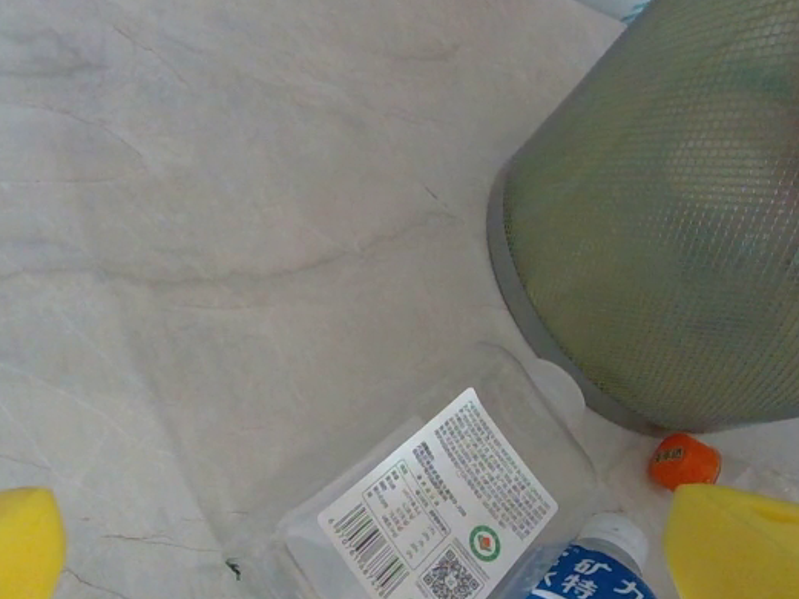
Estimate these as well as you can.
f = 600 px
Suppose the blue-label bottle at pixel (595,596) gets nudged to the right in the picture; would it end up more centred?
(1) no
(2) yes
1
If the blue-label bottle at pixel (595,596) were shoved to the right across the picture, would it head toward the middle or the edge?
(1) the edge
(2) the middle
1
